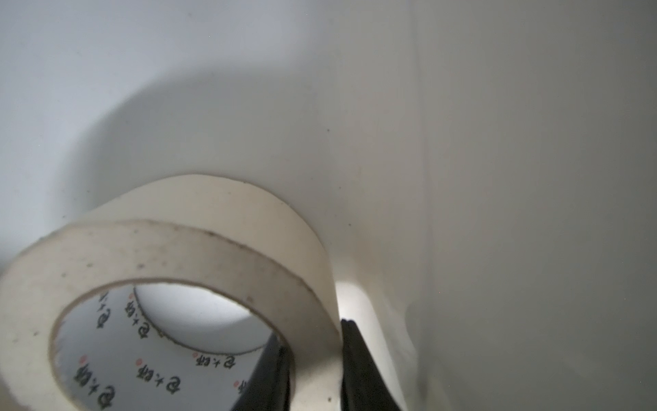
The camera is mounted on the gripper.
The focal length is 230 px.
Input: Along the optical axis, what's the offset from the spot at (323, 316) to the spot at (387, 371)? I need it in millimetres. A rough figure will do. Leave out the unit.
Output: 67
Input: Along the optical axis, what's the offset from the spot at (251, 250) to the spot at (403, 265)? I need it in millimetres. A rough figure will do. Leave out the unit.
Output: 53
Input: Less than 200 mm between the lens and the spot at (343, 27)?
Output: Yes.
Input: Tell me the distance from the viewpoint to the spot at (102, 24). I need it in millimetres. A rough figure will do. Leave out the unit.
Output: 75
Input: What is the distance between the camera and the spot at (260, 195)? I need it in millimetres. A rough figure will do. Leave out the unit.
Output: 93
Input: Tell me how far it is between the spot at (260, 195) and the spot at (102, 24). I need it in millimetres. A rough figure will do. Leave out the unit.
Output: 72
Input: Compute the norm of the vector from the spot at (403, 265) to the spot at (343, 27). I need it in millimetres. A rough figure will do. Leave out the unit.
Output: 100
